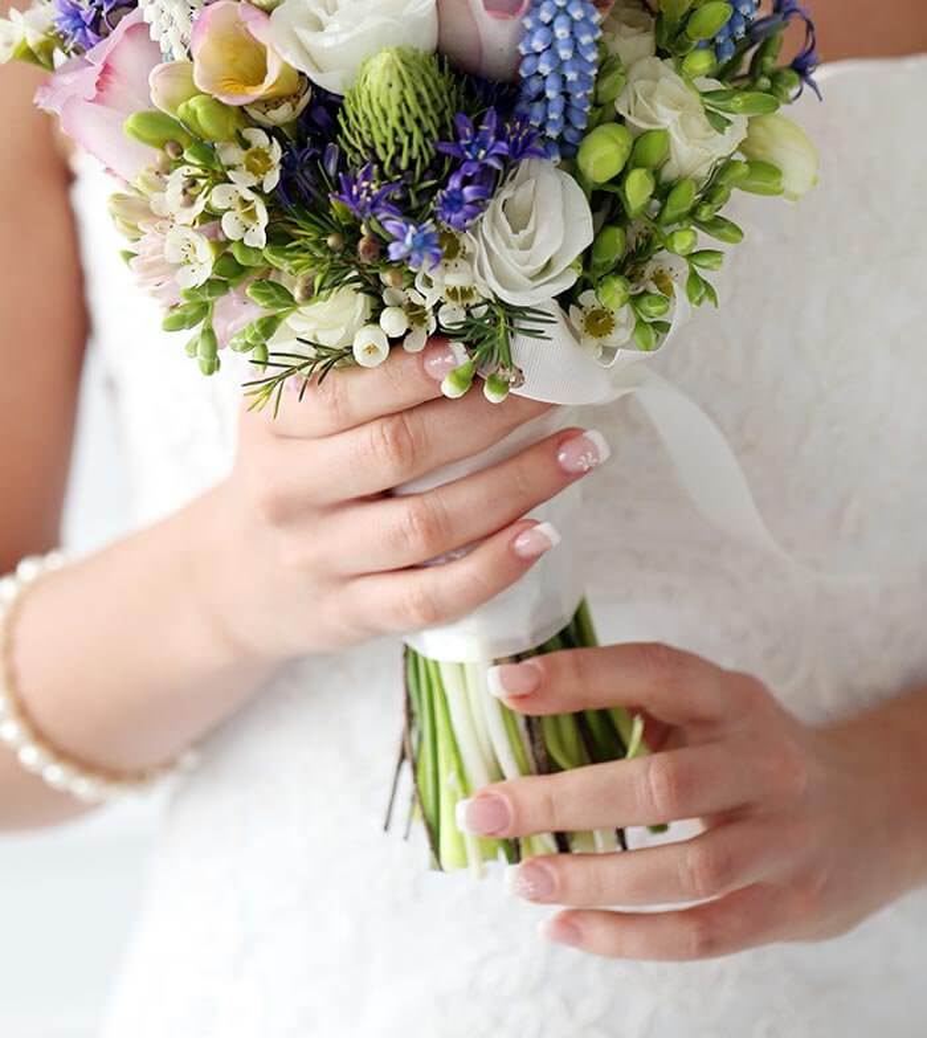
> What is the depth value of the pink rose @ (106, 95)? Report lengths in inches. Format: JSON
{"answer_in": 25.4}
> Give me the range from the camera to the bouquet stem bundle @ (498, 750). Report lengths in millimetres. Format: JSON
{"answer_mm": 790}
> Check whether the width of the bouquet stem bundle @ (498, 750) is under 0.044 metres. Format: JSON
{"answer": false}
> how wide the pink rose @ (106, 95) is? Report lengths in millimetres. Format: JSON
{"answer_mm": 48}
